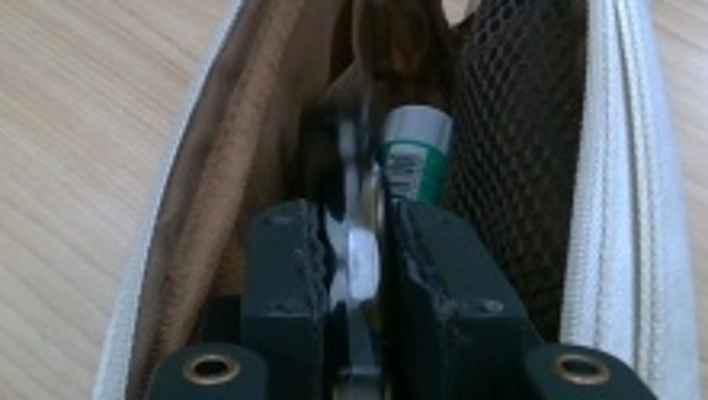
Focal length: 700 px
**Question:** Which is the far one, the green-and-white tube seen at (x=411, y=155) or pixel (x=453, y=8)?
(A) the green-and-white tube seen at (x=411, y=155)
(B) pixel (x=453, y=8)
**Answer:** (B)

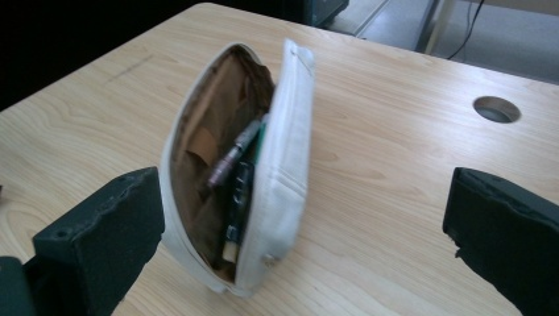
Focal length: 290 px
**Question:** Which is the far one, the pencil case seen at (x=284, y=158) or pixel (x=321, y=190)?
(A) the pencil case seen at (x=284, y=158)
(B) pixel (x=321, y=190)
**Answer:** (B)

